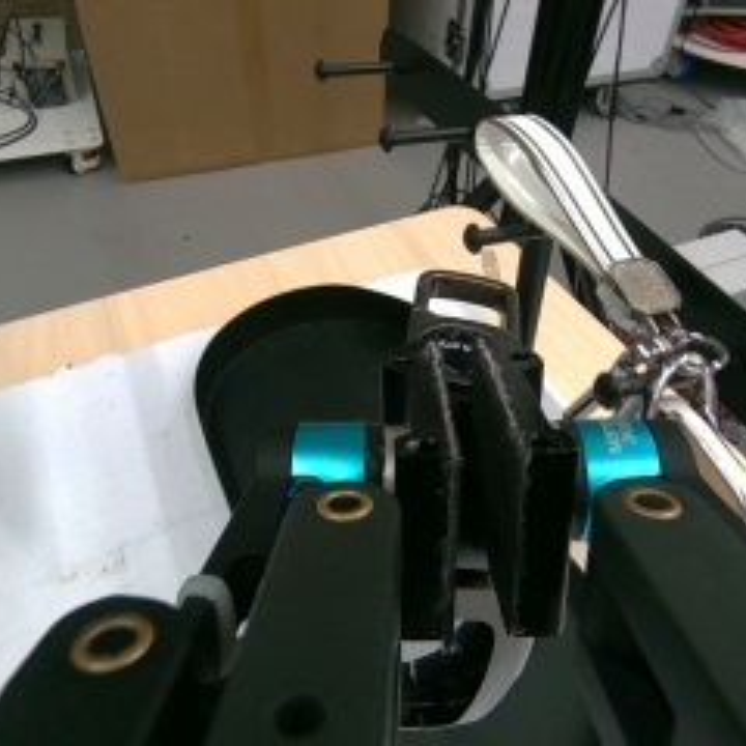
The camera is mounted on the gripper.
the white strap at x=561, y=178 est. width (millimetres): 19
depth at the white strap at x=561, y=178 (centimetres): 18.9
